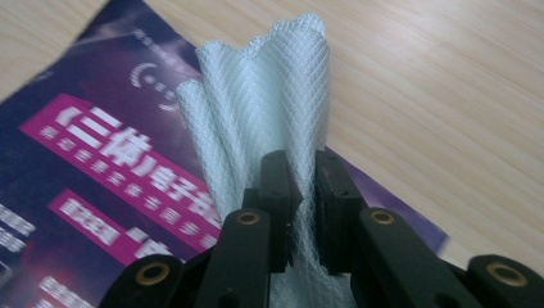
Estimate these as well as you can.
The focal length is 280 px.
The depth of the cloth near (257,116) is 10 cm.
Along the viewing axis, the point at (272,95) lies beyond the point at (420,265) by 5 cm.
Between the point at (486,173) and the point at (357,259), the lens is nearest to the point at (357,259).
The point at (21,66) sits 15 cm from the camera.
